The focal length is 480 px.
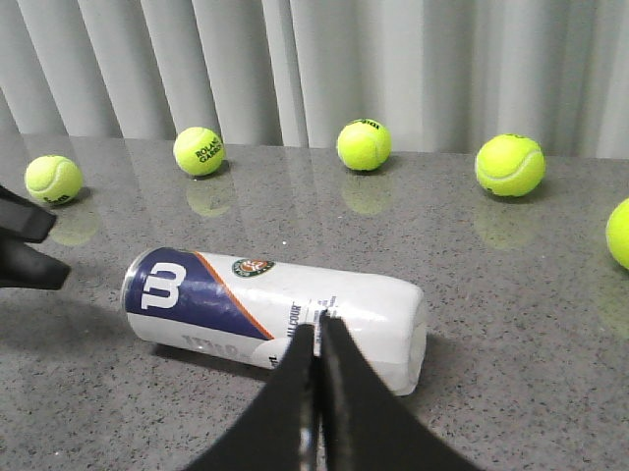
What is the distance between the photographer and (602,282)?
1.278 ft

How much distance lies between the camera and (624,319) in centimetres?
35.0

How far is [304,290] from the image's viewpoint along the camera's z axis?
0.308m

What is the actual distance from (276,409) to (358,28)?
0.634 metres

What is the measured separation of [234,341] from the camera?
317 mm

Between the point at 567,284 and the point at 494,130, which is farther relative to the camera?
the point at 494,130

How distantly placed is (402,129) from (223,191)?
0.258m

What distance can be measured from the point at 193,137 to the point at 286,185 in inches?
5.63

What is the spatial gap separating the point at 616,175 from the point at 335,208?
320 millimetres

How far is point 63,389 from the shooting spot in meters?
0.352

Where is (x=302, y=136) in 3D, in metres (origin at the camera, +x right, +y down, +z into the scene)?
(-0.014, -0.132, 0.732)

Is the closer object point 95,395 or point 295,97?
point 95,395

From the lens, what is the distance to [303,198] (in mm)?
590

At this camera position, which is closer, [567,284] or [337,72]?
[567,284]

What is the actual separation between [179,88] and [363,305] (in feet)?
1.959

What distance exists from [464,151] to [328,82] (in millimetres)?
210

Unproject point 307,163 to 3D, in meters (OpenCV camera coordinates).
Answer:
(-0.006, -0.088, 0.696)

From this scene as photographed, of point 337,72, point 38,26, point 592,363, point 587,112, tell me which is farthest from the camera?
point 38,26

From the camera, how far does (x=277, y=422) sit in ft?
0.239

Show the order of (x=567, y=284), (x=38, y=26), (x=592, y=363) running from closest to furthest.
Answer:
(x=592, y=363) < (x=567, y=284) < (x=38, y=26)

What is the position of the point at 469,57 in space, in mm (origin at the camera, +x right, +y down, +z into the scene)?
(197, -208, 607)

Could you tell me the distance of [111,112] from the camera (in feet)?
2.986

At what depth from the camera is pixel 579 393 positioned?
299 mm
